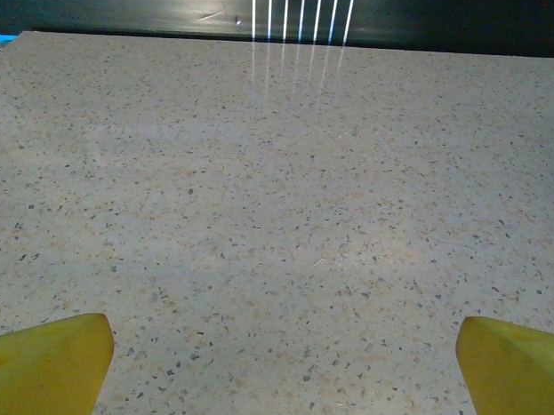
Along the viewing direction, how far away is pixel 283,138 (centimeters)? It's about 28.0 centimeters away.
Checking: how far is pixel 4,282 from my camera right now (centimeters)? Somewhere near 18.2 centimeters.
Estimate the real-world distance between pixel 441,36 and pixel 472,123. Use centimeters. Around 17.6 centimeters.
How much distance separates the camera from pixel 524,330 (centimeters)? Pixel 524,330 sits about 8.0 centimeters away.
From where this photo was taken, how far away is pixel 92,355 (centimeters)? Its depth is about 8.6 centimeters.
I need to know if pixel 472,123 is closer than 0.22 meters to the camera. no
